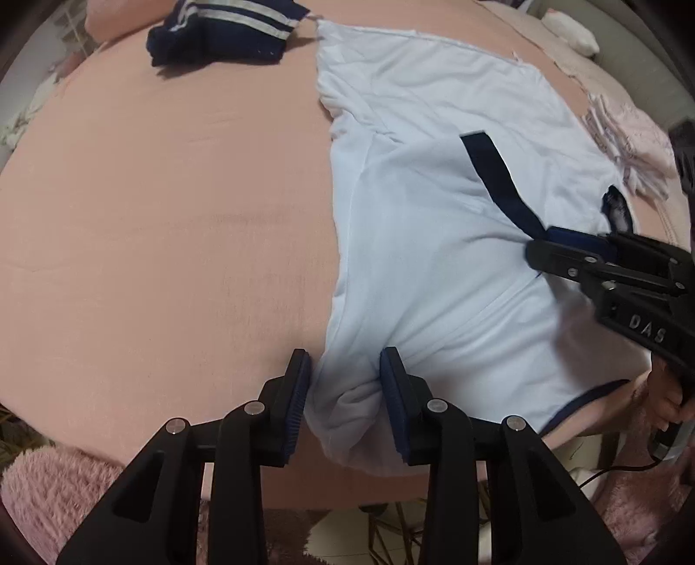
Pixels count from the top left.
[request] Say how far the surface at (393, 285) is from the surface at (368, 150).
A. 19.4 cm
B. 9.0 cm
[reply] B. 9.0 cm
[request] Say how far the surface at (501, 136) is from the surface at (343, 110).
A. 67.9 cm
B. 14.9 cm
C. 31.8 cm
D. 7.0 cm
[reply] B. 14.9 cm
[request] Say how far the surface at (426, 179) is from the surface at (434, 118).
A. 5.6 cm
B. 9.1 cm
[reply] B. 9.1 cm
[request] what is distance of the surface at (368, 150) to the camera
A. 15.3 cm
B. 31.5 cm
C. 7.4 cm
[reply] A. 15.3 cm
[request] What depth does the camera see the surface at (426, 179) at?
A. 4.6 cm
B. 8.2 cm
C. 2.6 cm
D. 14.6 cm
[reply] D. 14.6 cm
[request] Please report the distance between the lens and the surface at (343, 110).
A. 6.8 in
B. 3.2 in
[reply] A. 6.8 in
